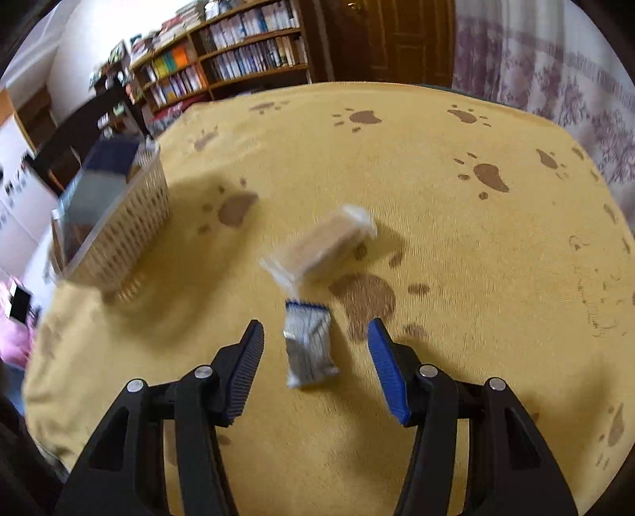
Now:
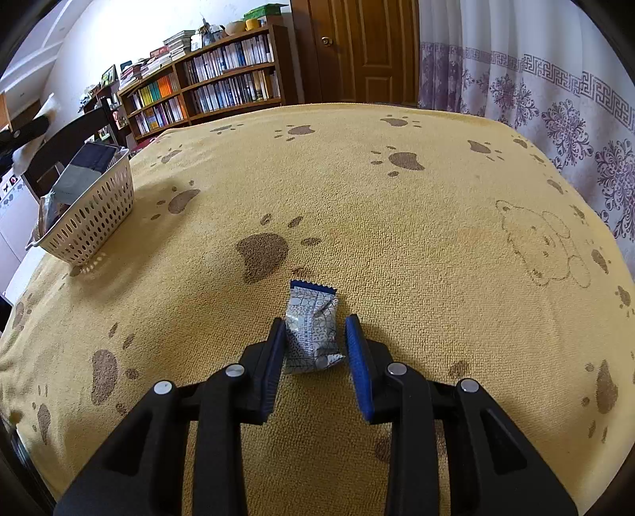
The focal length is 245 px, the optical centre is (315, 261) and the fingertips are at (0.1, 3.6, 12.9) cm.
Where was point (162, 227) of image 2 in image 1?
[217, 247]
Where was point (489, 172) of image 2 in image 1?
[561, 197]
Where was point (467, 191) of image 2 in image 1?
[548, 225]
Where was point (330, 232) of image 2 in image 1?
[437, 278]
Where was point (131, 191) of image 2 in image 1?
[167, 197]
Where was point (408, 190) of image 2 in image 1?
[501, 221]
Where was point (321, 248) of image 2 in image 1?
[430, 299]
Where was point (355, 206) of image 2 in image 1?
[456, 243]
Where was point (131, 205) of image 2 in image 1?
[168, 213]
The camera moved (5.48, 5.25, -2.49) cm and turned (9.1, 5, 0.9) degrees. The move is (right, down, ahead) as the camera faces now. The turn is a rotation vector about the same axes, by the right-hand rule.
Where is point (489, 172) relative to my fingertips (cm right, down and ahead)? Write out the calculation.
Match in image 1: (561, 197)
Lens distortion: too large to triangulate
Estimated depth: about 20.7 cm
Right of the camera: about 19.3 cm
Down from the camera: about -9.8 cm
Offset = (right, down, depth) - fingertips = (19.3, -9.8, 20.7) - (0.1, 3.6, 12.9) = (19.2, -13.4, 7.8) cm
Would the fingertips close on that exact spot? no
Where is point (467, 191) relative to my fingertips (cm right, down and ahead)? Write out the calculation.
Match in image 1: (548, 225)
Lens distortion: large, but it mostly cancels out here
Corrected for the turn = (548, 225) rotated by (-9.1, -5, -0.9) degrees = (508, 262)
Shift in y = 262 - 191 = 71 px
Pixels from centre = 262 - 261 = 1 px
Depth = (focal length * move down - pixels from centre * move ahead) / shift = (245 * 5.25 - 1 * (-2.49)) / 71 = (1286.25 - (-2.49)) / 71 = 1288.74 / 71 = 18.2 cm
Right of the camera: about 13.6 cm
Down from the camera: about -6.2 cm
Offset = (right, down, depth) - fingertips = (13.6, -6.2, 18.2) - (0.1, 3.6, 12.9) = (13.5, -9.8, 5.3) cm
Would the fingertips close on that exact spot? no
